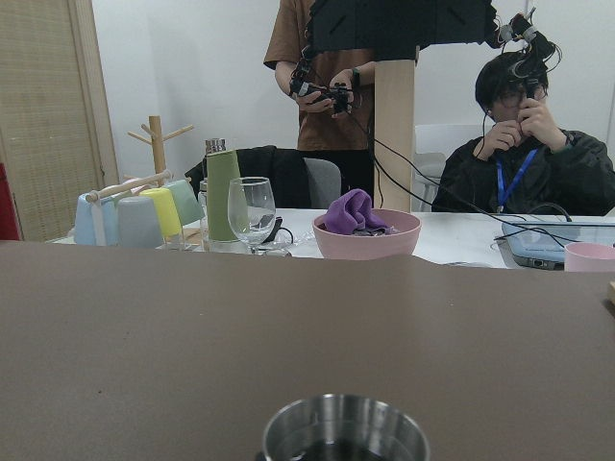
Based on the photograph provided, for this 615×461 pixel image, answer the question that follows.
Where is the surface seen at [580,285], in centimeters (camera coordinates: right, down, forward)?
(30.4, 5.9, 49.7)

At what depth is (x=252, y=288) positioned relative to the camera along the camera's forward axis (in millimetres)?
519

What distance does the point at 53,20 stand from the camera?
168.2 centimetres

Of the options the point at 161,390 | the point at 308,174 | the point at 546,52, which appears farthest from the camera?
the point at 308,174

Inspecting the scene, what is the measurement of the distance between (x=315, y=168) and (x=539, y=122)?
0.640m

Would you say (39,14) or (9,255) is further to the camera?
(39,14)

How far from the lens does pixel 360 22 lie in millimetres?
1073

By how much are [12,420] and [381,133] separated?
3.254 feet

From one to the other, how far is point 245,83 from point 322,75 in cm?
112.4

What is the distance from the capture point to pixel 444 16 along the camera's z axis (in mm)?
1025

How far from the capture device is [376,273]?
0.548 metres

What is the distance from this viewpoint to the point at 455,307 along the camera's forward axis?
0.456 m

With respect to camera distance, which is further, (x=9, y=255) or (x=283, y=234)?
(x=283, y=234)

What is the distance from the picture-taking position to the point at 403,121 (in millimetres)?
1120

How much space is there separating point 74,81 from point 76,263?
1.479 metres

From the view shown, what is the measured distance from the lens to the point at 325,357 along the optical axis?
1.236ft

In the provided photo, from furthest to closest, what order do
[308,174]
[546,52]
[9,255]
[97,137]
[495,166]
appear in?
[97,137], [308,174], [495,166], [546,52], [9,255]

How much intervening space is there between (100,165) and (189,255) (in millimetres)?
1549

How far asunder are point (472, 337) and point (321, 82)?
1.293 metres

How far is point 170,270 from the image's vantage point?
1.923 ft

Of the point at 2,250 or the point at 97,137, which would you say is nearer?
the point at 2,250

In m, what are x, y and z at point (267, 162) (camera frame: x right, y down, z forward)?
(-0.128, -0.223, 1.416)

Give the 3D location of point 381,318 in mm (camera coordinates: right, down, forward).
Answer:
(72, 84, 440)
